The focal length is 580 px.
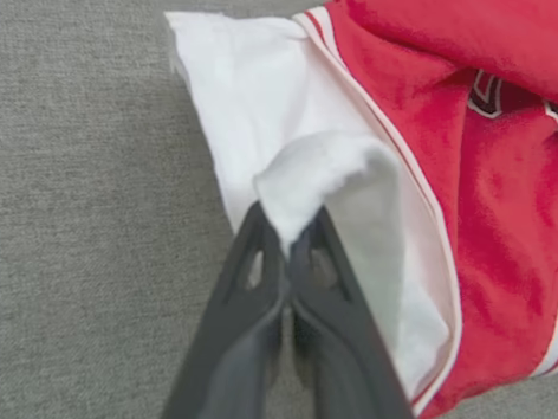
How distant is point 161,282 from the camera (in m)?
0.174

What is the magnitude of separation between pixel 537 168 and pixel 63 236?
0.186 metres

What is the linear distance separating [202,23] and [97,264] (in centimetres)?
7.5

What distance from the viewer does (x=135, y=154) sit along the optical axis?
18.3cm

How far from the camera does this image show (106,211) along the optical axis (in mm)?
174

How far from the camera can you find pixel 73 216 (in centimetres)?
16.9

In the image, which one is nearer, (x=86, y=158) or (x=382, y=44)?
(x=86, y=158)

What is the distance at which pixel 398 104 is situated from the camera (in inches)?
8.38

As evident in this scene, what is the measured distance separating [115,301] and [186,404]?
0.107m

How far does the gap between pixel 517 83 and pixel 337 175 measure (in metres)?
0.168

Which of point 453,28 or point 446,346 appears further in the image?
point 453,28

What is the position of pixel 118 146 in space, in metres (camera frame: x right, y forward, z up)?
(-0.051, 0.181, 0.020)

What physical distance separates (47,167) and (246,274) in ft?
0.356

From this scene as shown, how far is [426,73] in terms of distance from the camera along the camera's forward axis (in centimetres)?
21.7

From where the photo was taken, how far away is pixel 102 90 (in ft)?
0.608

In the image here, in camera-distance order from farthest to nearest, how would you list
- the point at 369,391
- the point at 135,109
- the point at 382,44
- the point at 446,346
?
the point at 382,44, the point at 135,109, the point at 446,346, the point at 369,391

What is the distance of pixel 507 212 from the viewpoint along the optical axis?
0.214m

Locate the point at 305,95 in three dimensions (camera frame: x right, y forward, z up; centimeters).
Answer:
(0.8, 16.4, 3.3)

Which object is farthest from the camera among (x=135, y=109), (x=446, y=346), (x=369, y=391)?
(x=135, y=109)

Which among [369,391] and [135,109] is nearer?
[369,391]

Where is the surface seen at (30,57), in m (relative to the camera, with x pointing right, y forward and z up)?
(-0.079, 0.179, 0.049)

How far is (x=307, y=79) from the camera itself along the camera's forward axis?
6.54 inches

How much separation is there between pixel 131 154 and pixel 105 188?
0.57 inches
